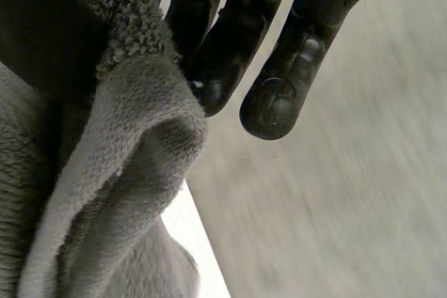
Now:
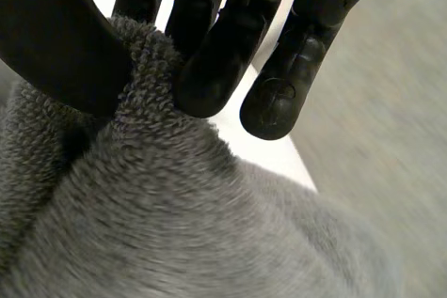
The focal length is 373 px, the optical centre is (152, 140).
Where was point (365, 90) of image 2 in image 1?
hidden
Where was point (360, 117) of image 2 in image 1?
hidden
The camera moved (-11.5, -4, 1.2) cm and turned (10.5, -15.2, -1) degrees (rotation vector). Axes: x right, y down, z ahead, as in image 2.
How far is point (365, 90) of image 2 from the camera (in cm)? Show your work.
Match in image 1: hidden, so can't triangulate
Depth: about 69.9 cm
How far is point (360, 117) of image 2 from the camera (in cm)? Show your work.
Match in image 1: hidden, so can't triangulate
Depth: about 69.0 cm
